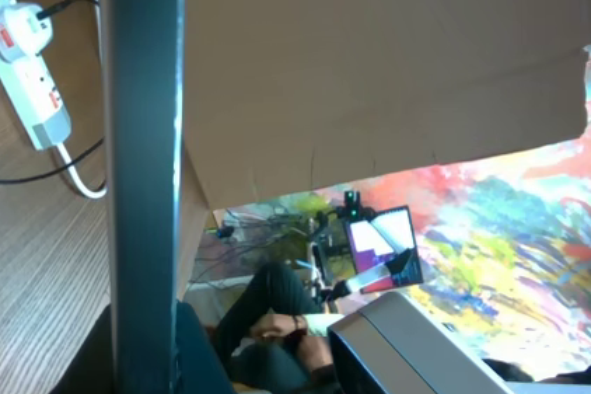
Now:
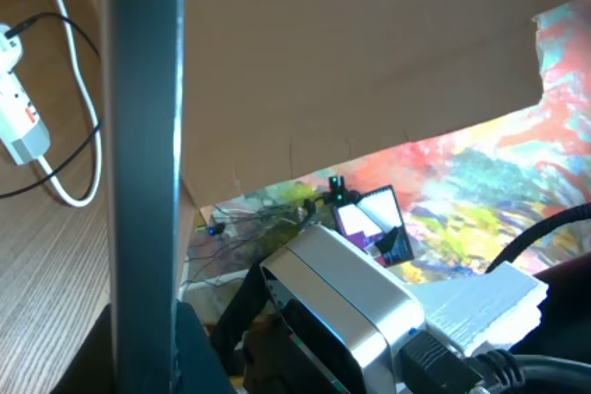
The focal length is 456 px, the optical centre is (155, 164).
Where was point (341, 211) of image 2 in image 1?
[353, 226]
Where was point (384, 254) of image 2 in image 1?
[393, 275]
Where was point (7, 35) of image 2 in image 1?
[39, 16]
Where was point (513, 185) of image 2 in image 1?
[534, 219]
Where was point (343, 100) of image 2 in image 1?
[373, 115]
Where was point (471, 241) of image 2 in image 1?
[484, 271]
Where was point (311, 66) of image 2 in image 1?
[343, 77]
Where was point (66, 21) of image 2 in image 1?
[97, 8]
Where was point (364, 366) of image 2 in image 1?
out of view
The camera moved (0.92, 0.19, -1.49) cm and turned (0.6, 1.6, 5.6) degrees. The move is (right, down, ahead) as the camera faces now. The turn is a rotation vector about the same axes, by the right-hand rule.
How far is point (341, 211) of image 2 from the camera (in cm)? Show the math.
In image 1: (353, 226)
Lens distortion: small
With the camera's turn undone = (353, 226) rotated by (-0.6, -1.6, -5.6) degrees = (344, 211)
Shift in x = 344 - 341 = 3 px, too small to triangulate
Depth by eye ≈ 236.7 cm
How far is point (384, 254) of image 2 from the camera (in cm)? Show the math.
In image 1: (393, 275)
Lens distortion: small
With the camera's turn undone = (393, 275) rotated by (-0.6, -1.6, -5.6) degrees = (387, 256)
Shift in x = 387 - 384 = 3 px, too small to triangulate
Depth by eye ≈ 246.1 cm
